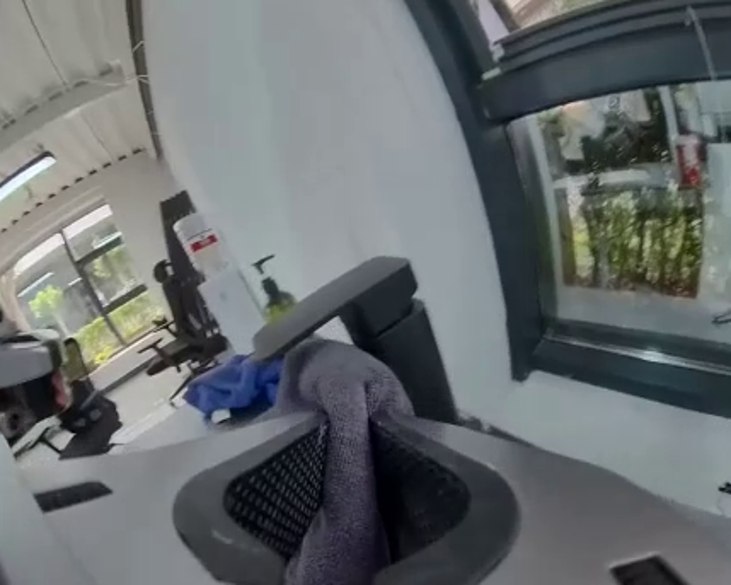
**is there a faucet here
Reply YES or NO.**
NO.

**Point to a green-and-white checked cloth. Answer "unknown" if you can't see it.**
unknown

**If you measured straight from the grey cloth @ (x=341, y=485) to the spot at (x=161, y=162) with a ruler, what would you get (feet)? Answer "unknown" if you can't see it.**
14.1 ft.

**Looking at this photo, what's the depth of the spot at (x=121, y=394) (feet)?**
8.2 ft.

